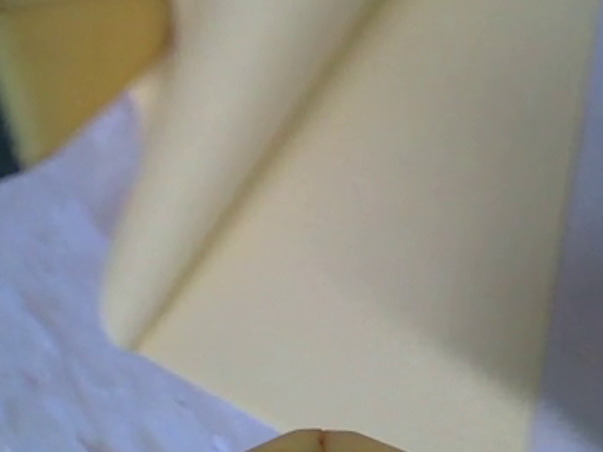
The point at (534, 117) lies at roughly 9.3 cm from the camera.
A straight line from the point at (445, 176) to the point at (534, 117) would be 1.7 cm long.
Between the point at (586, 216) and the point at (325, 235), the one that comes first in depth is the point at (586, 216).
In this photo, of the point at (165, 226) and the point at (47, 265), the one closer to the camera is the point at (165, 226).
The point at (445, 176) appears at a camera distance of 10.4 cm.
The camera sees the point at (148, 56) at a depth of 13.6 cm.
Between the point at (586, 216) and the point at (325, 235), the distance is 4.8 cm.
